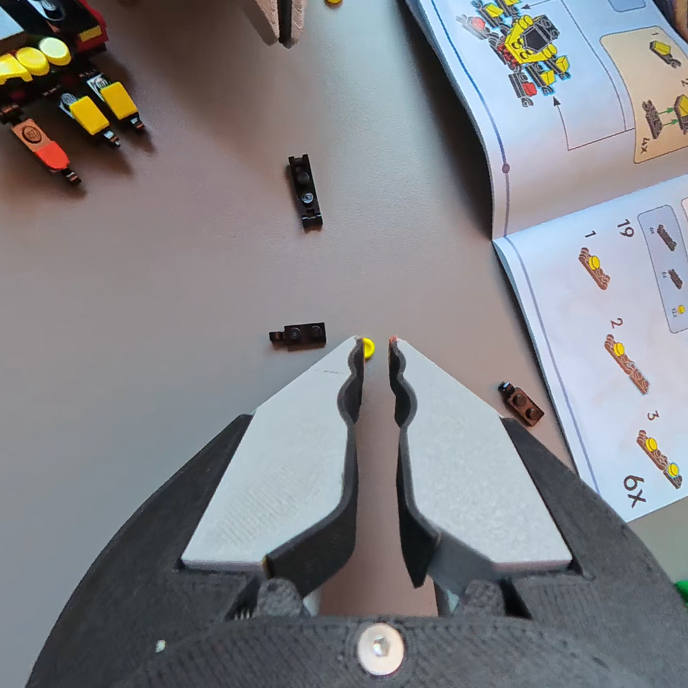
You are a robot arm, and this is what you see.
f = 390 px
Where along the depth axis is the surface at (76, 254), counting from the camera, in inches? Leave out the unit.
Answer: 7
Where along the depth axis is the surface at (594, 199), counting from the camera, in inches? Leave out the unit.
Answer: 7
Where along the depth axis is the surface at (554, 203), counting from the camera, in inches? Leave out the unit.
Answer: 6
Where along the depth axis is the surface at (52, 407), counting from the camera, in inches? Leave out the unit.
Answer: 6
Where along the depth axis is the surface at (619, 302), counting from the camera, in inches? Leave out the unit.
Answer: 6
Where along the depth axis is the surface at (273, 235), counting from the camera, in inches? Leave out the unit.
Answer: 7
